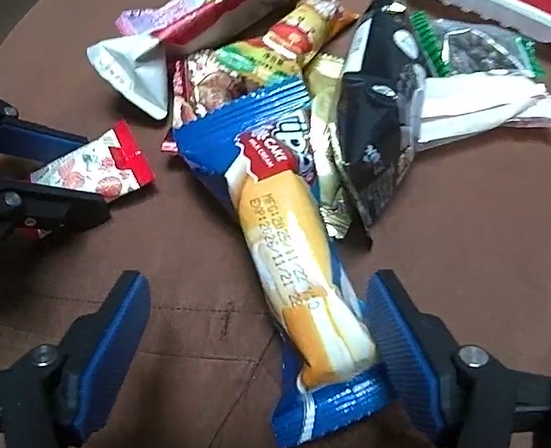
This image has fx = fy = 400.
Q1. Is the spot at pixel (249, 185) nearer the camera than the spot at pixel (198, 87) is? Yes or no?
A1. yes

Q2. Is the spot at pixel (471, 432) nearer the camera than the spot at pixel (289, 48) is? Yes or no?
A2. yes

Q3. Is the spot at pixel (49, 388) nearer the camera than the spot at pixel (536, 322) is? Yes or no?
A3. yes

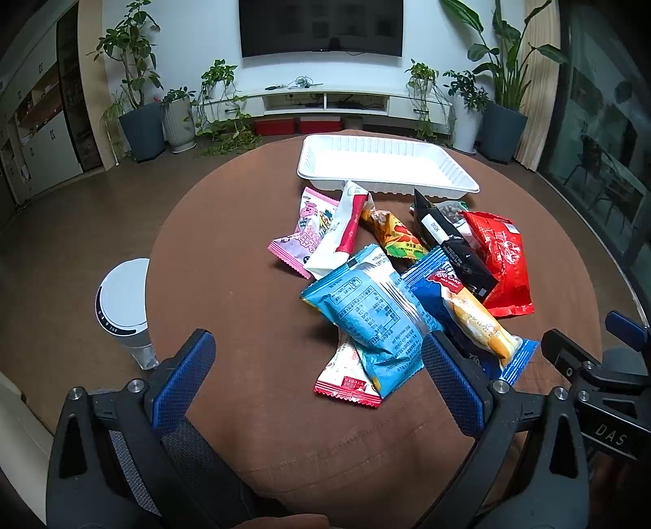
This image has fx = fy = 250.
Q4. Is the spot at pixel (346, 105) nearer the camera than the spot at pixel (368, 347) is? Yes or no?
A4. no

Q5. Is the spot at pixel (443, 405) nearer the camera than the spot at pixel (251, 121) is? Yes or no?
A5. yes

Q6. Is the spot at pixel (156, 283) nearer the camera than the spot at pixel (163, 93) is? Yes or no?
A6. yes

